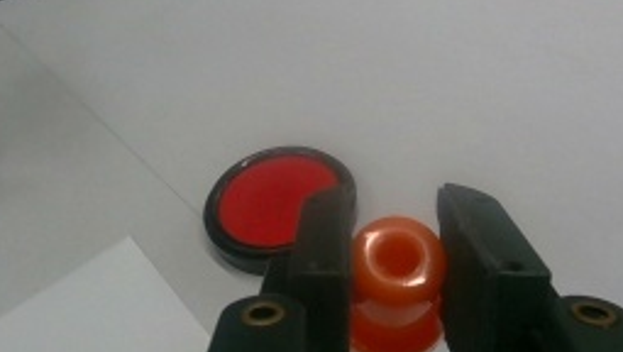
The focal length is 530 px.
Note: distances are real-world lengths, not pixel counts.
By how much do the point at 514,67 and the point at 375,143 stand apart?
99mm

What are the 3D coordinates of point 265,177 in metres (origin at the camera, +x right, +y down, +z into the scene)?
(-0.021, 0.001, 0.253)

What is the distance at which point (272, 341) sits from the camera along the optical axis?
63 mm

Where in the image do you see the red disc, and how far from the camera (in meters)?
[277,204], 0.239 meters

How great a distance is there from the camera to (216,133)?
30.4 centimetres

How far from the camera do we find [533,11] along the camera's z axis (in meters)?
0.341

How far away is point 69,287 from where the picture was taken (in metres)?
0.241

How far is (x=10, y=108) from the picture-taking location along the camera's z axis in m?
0.360

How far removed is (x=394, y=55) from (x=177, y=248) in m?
0.177

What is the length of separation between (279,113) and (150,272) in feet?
0.384

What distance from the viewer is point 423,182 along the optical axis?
0.820ft

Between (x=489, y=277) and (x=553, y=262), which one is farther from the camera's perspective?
(x=553, y=262)

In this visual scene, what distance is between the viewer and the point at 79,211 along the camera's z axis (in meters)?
0.277

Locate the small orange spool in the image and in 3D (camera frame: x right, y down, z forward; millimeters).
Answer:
[394, 294], at (14, 20, 87)

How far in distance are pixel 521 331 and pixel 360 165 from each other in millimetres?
197

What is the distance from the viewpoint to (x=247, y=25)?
0.388 meters

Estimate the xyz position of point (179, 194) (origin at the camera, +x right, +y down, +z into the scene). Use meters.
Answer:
(-0.066, 0.010, 0.273)

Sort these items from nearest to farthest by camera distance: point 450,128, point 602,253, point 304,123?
point 602,253 < point 450,128 < point 304,123

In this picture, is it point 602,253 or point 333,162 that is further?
point 333,162
